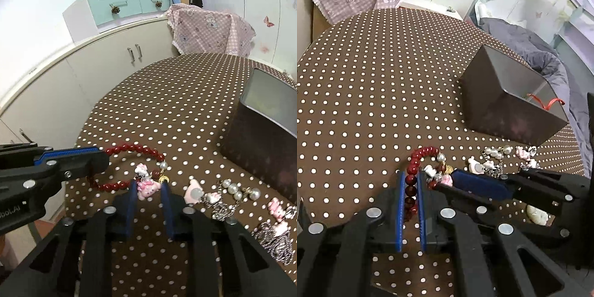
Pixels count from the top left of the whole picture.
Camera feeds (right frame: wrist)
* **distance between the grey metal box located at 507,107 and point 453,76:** 10.8 cm
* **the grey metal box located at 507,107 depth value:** 18.8 cm
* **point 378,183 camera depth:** 14.3 cm
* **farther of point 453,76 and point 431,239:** Point 453,76
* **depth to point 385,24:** 25.7 cm
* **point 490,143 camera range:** 22.7 cm
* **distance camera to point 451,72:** 26.3 cm
